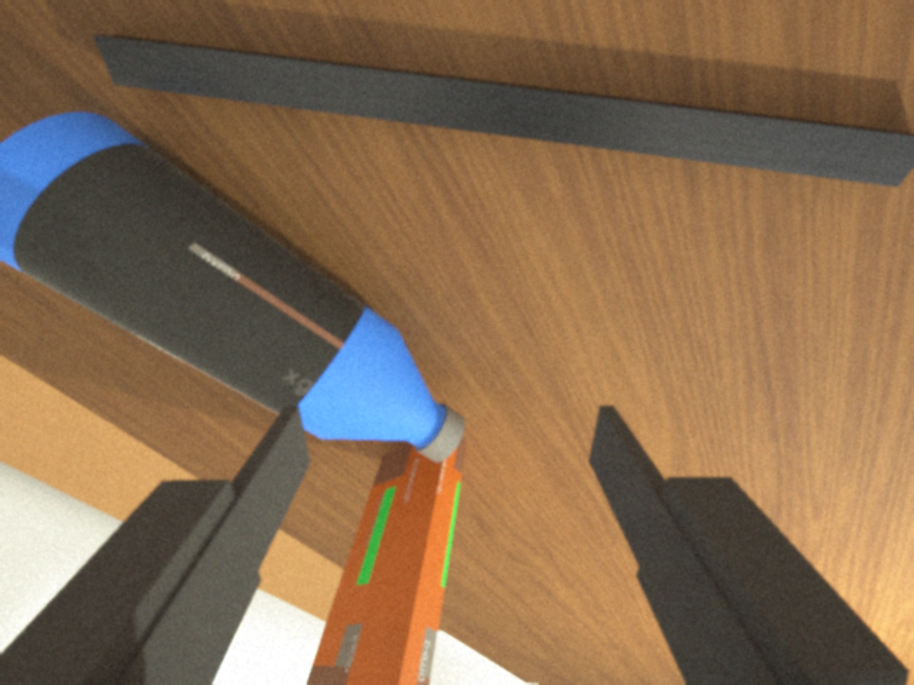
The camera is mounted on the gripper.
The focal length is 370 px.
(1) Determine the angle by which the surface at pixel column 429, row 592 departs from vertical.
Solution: approx. 0 deg
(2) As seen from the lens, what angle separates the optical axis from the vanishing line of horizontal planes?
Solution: approx. 49 deg
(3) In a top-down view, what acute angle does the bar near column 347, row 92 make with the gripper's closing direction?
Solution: approx. 4 deg
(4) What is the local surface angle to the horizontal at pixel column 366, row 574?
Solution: approx. 90 deg
